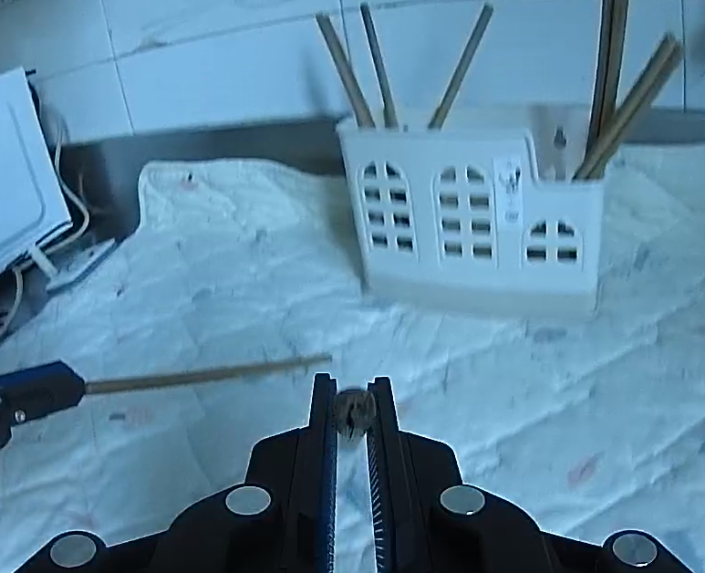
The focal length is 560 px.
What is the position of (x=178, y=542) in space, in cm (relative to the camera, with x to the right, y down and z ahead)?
(-2.4, 3.6, 7.0)

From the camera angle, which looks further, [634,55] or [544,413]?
[634,55]

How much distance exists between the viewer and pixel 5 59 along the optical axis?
2.352 feet

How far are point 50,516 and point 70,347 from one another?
0.662 ft

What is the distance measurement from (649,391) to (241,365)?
284 mm

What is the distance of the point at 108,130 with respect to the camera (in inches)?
27.90

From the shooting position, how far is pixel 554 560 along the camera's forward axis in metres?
0.07

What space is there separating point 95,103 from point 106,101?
23 millimetres

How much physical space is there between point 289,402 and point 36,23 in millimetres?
682

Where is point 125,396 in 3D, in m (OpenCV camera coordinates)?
(-0.168, 0.084, 0.390)

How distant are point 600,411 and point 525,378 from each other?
0.06 m

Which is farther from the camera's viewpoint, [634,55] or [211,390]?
[634,55]

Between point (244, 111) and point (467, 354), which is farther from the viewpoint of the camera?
point (244, 111)

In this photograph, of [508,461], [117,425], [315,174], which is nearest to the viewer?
[508,461]

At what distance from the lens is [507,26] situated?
0.46 metres

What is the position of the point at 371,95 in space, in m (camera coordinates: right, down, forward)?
(0.020, -0.194, 0.551)

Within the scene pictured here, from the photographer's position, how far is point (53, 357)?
0.45 meters

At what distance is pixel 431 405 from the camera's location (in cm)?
34.2

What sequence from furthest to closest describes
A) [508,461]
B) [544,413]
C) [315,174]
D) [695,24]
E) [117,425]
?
[315,174]
[695,24]
[117,425]
[544,413]
[508,461]

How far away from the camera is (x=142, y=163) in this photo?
2.284 ft

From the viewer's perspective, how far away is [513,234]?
1.236 feet

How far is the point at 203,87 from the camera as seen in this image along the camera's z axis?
617 mm

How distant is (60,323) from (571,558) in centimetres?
53.2
